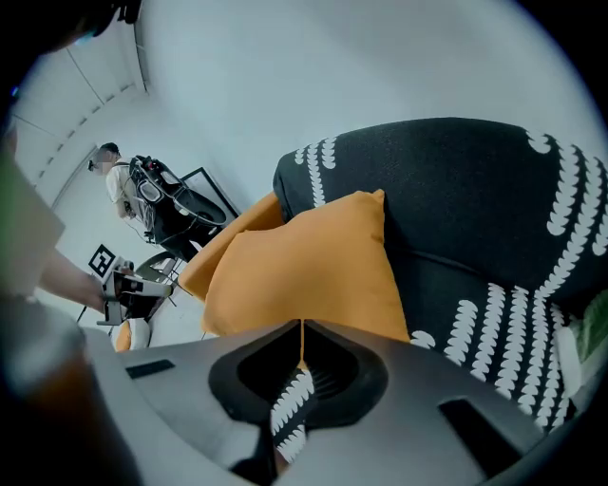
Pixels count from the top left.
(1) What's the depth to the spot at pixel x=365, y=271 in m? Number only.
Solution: 0.175
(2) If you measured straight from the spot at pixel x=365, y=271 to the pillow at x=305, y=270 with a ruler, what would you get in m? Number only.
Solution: 0.082
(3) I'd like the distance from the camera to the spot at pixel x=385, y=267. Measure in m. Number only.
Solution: 0.185
